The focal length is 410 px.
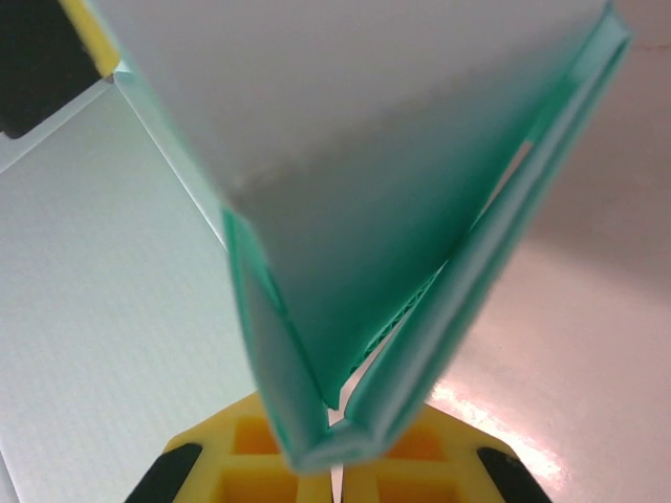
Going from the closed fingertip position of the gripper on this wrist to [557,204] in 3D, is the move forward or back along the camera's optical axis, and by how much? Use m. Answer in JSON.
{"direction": "forward", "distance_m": 0.026}

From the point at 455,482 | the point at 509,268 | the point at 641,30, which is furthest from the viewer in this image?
the point at 509,268

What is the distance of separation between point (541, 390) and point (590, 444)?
2.1 cm

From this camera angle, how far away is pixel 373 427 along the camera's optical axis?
0.230 feet

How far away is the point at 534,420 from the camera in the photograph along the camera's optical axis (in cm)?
13.4

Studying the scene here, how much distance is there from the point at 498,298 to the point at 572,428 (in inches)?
1.84

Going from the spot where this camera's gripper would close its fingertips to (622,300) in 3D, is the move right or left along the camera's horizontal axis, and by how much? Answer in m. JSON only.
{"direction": "right", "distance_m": 0.081}

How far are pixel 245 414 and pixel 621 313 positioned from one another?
0.108 metres

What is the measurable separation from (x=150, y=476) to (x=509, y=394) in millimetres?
118

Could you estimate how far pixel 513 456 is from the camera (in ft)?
0.199

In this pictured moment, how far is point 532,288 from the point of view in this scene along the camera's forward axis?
127 mm

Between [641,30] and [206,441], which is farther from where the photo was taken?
[641,30]

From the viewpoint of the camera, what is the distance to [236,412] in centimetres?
7.4

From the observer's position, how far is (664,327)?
0.112 metres

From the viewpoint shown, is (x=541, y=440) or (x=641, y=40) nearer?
(x=641, y=40)

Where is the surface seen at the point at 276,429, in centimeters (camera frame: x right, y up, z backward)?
(-1.0, -3.1, -7.1)

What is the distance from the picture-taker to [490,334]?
0.446 feet

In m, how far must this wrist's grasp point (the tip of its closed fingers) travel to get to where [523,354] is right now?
0.071

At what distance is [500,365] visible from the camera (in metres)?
0.136

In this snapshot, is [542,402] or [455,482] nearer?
[455,482]

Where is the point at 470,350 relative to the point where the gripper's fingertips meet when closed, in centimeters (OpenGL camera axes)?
(4.5, 0.0, -4.7)

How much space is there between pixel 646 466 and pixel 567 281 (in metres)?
0.059

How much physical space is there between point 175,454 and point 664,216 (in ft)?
0.416

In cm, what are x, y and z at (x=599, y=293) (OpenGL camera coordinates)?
(7.7, -1.2, -11.8)

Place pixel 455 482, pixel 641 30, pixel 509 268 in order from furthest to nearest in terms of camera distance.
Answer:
1. pixel 509 268
2. pixel 641 30
3. pixel 455 482

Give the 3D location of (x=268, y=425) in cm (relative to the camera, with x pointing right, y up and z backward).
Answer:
(-1.1, -3.0, -7.1)

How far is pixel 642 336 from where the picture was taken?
11.5 cm
